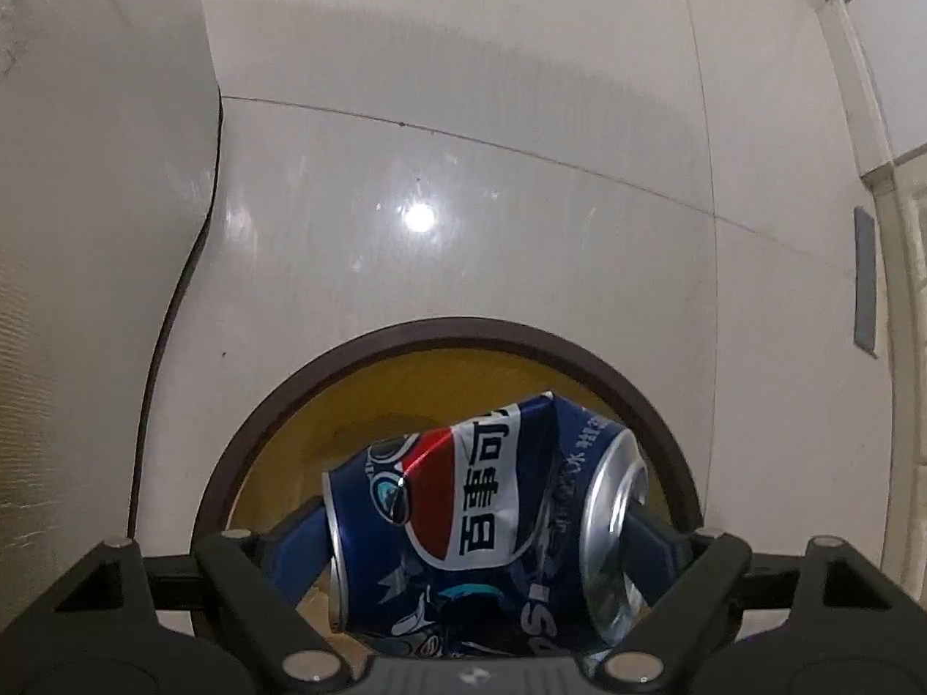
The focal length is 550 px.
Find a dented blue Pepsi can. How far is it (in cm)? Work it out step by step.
Position in the image: (475, 537)
Edges: (329, 529), (622, 522)
Size in pixels = √((622 - 329)² + (529 - 522)²) = 293 px
Actual size ≈ 7.0 cm
Depth = focal length · actual size / size in pixels = 550 · 7.0 / 293 = 13.1 cm
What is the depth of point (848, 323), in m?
0.670
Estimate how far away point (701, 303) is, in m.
0.592
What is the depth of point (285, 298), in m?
0.471
